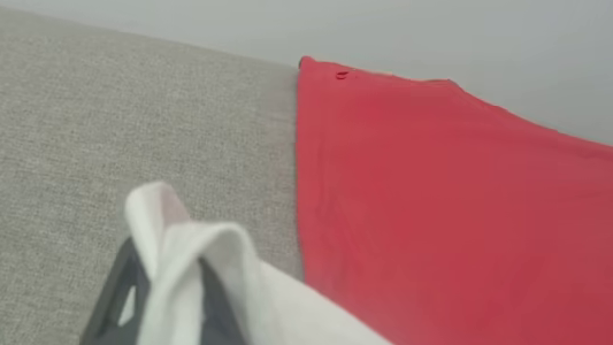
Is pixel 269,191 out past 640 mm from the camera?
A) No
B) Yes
A

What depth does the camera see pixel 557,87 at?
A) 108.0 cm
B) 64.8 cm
B

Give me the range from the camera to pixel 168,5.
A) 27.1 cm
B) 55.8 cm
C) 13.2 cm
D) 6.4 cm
B

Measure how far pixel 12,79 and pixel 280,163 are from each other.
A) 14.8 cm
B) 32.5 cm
A

